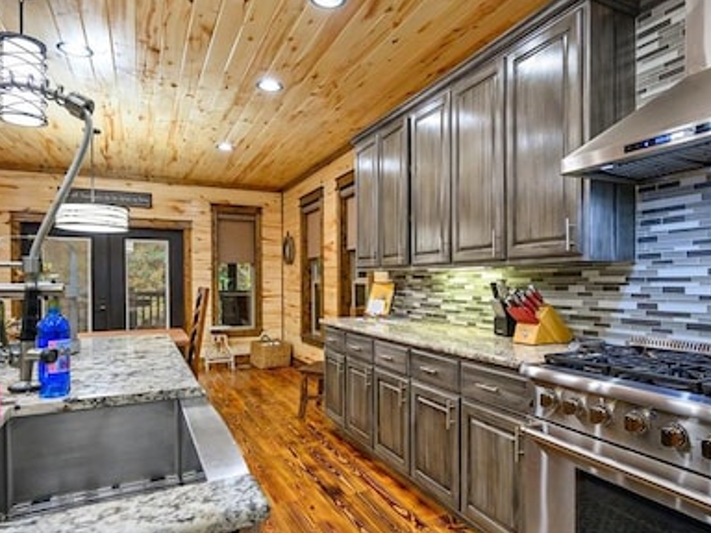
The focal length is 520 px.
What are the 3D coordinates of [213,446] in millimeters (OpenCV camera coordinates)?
(-284, 371, 1084)

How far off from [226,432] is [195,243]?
644 cm

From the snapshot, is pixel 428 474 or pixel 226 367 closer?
pixel 428 474

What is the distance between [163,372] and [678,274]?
206 cm

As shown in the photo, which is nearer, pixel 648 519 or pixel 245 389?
pixel 648 519

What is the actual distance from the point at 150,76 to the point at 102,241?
387 centimetres

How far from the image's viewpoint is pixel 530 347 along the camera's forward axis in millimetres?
2473

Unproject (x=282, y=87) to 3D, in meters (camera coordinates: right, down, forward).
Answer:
(-0.50, -1.27, 3.87)

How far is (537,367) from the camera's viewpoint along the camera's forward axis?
191cm

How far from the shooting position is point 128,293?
23.4 ft

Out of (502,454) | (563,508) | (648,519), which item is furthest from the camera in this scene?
(502,454)

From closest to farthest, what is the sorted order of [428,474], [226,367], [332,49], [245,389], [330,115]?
1. [428,474]
2. [332,49]
3. [330,115]
4. [245,389]
5. [226,367]

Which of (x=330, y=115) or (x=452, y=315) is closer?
(x=452, y=315)

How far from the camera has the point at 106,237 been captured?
276 inches

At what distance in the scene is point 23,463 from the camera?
1.38 metres

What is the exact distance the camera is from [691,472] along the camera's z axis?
1.36 m

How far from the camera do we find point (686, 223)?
6.79 ft

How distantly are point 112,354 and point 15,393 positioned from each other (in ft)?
2.60

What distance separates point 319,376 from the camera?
14.7 ft

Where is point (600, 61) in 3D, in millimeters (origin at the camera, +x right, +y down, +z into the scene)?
(1052, -869, 2171)

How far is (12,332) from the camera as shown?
3217 millimetres

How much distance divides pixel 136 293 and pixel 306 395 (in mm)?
3607

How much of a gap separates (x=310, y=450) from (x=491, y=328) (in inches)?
61.8
